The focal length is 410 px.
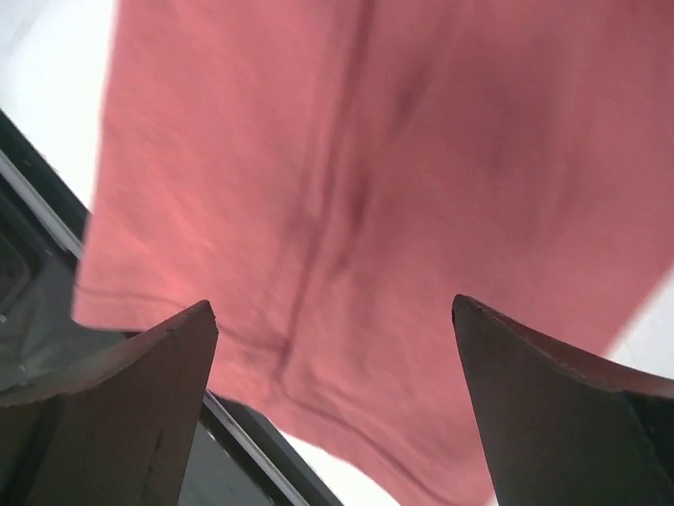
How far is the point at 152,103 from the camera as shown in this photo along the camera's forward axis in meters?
0.196

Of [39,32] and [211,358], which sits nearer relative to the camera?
[211,358]

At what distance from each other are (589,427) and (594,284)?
119mm

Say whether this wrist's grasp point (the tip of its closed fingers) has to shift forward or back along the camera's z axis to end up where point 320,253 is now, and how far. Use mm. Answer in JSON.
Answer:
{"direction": "forward", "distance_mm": 46}

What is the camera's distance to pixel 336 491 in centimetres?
23.4

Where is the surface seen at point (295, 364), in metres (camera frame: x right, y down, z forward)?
(-0.023, 0.056, 0.217)

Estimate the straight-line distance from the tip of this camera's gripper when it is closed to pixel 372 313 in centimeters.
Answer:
5.2

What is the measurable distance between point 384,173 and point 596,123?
82 mm

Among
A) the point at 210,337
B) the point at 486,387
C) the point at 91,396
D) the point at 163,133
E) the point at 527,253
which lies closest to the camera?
the point at 91,396

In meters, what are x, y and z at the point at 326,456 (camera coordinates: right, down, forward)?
(-0.006, 0.111, 0.229)

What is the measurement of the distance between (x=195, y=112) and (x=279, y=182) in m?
0.052

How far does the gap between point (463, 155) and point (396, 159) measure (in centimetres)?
2.8

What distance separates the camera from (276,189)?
192 millimetres

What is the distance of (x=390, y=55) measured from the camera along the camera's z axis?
0.541 ft

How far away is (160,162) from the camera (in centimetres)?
20.4

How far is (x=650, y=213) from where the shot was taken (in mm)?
157

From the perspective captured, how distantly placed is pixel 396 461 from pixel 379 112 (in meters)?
0.176

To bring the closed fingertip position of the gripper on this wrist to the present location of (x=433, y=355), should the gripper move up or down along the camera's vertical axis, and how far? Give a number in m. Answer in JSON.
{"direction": "down", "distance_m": 0.029}

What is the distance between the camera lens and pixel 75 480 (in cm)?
7.0

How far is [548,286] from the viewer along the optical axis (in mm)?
174

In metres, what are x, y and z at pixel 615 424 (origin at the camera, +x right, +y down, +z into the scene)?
(0.043, 0.026, 0.063)

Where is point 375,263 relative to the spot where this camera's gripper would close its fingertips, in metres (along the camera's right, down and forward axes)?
(0.019, -0.016, 0.041)

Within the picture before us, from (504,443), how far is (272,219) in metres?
0.135

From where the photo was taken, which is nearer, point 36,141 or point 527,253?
point 527,253

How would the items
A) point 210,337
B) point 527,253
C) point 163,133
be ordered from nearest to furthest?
point 210,337
point 527,253
point 163,133

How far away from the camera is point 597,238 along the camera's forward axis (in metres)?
0.164

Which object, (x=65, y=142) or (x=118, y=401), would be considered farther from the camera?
(x=65, y=142)
